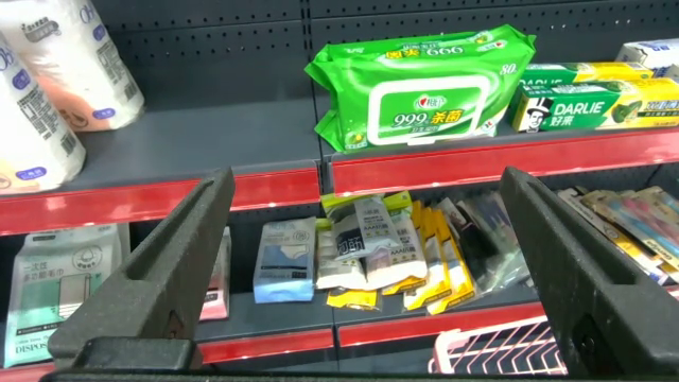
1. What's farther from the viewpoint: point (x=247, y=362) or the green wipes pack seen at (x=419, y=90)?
point (x=247, y=362)
